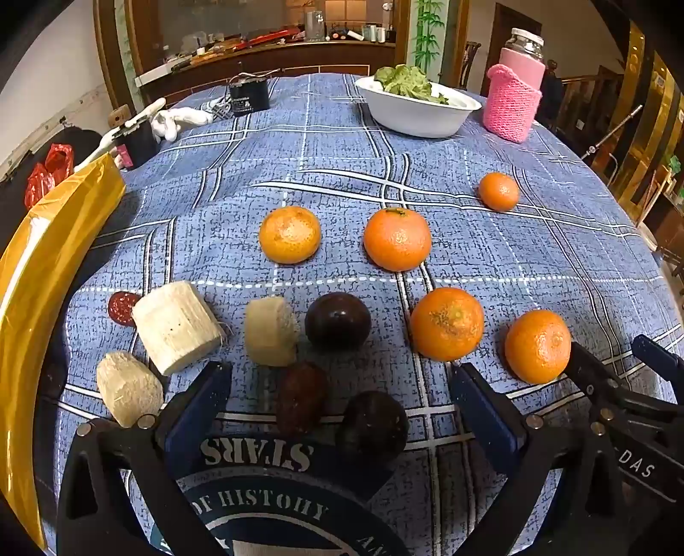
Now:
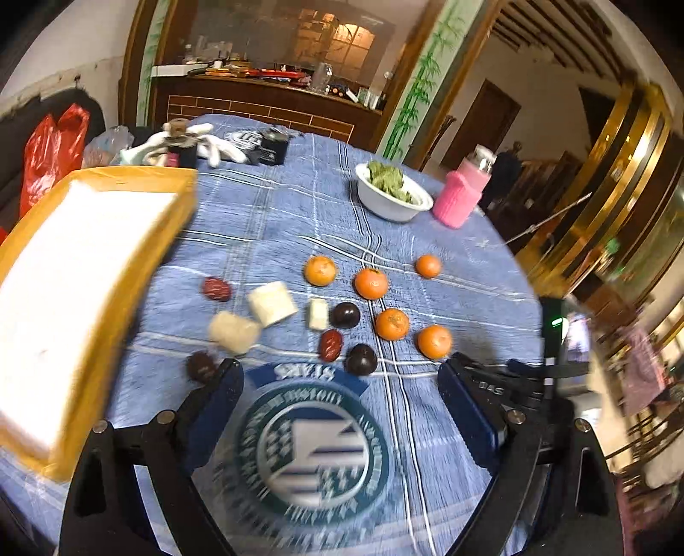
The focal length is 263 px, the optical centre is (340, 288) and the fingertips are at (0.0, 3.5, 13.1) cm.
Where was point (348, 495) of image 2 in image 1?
out of view
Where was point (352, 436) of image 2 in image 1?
out of view
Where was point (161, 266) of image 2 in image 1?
[75, 292]
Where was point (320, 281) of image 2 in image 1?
[286, 254]
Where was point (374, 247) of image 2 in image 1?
[399, 175]
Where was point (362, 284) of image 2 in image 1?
[375, 242]
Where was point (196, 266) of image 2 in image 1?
[106, 281]
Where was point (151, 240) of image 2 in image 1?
[32, 269]
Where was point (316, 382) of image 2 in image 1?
[274, 476]
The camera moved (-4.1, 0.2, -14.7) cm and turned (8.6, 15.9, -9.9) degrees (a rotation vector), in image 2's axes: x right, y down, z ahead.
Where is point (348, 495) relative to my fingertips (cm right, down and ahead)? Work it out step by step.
Match in image 1: out of view, so can't triangulate
Depth ≈ 14.8 cm
Right of the camera ≈ 0.5 cm
Down from the camera ≈ 15.1 cm
Offset = (right, down, depth) - fingertips = (0.5, 15.1, 14.8) - (0.0, 3.5, 13.1) = (0.5, 11.6, 1.7) cm
Would closing now pinch that exact spot? no
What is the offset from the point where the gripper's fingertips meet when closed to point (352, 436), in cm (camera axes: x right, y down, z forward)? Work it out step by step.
Match in image 1: out of view, so can't triangulate
Depth ≈ 18.3 cm
Right of the camera ≈ 1.0 cm
Down from the camera ≈ 11.7 cm
Offset = (right, down, depth) - fingertips = (1.0, 11.7, 18.3) - (0.0, 3.5, 13.1) = (1.0, 8.2, 5.2) cm
Would closing now pinch that exact spot? no
